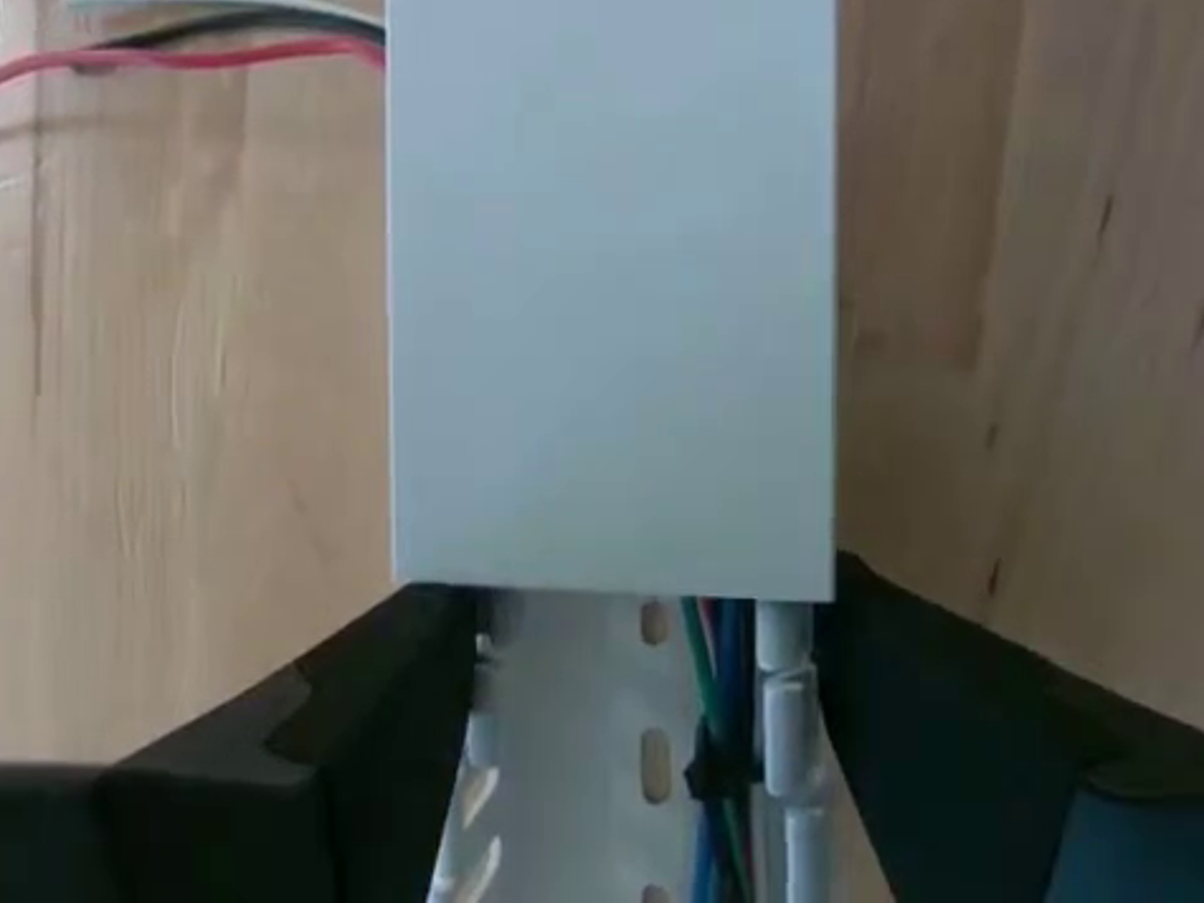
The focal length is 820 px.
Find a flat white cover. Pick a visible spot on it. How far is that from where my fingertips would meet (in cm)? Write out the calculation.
Where the fingertips would meet: pixel (638, 597), depth ≈ 11.0 cm
Flat white cover: pixel (609, 292), depth ≈ 8.8 cm
Ahead = object depth − fingertip depth = 8.8 − 11.0 = -2.2 cm
Right of the fingertips ≈ -0.5 cm
Down from the fingertips ≈ -3.6 cm
Straight-line distance = √(ahead² + right² + down²) = √((-2.2)² + (-0.5)² + (-3.6)²) = 4.2 cm
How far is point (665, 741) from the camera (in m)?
0.111
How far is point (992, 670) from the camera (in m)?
0.072
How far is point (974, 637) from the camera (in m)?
0.080
